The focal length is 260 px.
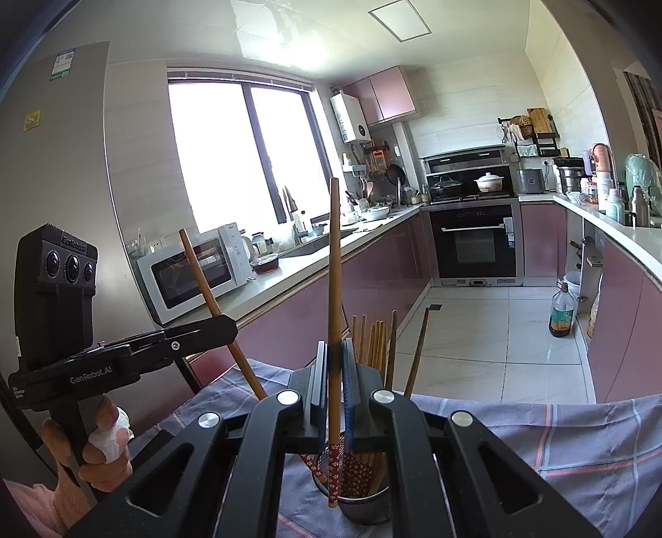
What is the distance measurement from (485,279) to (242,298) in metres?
2.06

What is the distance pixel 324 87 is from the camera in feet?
6.44

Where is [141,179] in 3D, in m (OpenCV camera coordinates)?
(-0.927, -0.521, 0.891)

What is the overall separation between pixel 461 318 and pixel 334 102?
2.28 metres

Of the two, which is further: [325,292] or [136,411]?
[325,292]

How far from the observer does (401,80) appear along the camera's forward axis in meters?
1.82

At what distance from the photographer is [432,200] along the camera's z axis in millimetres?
2264

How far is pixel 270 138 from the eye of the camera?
67.09 inches

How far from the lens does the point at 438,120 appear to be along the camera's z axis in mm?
2047

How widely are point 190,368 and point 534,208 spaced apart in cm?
234.4

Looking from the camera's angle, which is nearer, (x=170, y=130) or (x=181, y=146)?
(x=170, y=130)

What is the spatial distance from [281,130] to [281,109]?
234 millimetres

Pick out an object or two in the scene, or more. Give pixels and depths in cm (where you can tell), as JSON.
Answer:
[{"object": "microwave", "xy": [218, 262], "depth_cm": 86.9}, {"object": "holder", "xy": [363, 503], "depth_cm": 14.9}, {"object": "oil bottle", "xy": [561, 311]}]

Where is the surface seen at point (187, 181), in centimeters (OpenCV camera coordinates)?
(-81.7, -59.2, 117.7)

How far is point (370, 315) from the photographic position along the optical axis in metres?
1.42

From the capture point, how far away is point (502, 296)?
5.876 ft

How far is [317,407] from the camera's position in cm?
7.7

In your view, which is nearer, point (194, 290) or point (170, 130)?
point (194, 290)
